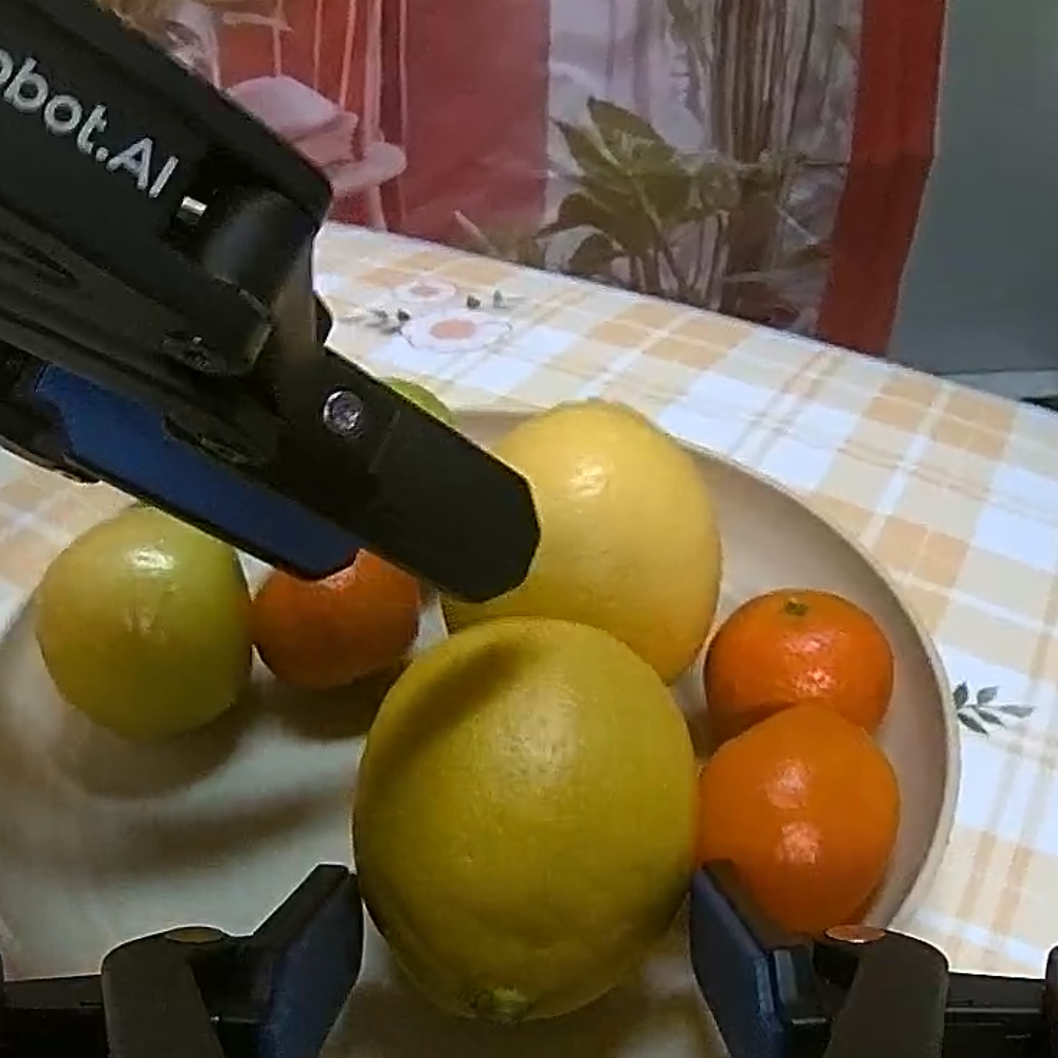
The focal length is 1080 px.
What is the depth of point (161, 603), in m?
0.196
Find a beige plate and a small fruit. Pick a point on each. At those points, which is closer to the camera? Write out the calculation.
Beige plate: pixel (100, 838), depth ≈ 19.7 cm
Small fruit: pixel (803, 806), depth ≈ 16.8 cm
Compare the depths: 16.8 < 19.7
Closer: small fruit
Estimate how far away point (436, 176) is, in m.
0.726
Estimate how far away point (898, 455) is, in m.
0.317
